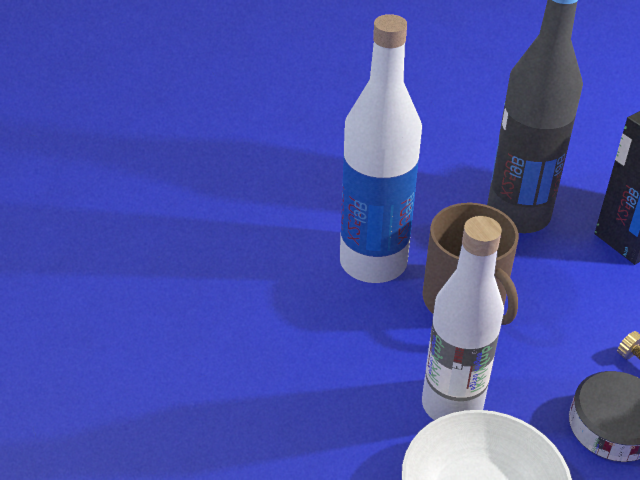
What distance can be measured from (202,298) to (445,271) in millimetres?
262

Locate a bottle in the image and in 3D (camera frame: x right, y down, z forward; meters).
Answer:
(380, 164), at (0.059, -0.073, 0.963)

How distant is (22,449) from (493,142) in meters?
0.681

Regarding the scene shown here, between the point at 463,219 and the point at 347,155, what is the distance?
5.95 inches

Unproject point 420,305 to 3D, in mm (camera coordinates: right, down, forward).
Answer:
(107, 70, 1055)

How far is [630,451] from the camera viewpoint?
90.1cm

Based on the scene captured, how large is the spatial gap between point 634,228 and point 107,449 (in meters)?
0.600

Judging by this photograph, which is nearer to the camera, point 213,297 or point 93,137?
point 213,297

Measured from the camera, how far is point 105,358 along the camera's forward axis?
997 millimetres

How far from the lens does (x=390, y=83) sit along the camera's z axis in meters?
0.924

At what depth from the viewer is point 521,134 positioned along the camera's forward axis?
104.9 cm

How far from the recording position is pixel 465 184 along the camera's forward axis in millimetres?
1199

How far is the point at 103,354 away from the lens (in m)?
1.001

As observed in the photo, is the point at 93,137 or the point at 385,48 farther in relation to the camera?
the point at 93,137

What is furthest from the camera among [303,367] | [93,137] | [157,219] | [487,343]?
[93,137]

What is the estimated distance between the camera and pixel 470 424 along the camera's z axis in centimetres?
91.6

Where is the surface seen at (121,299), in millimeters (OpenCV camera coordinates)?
(-212, 63, 1056)

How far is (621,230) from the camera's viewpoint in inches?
43.21
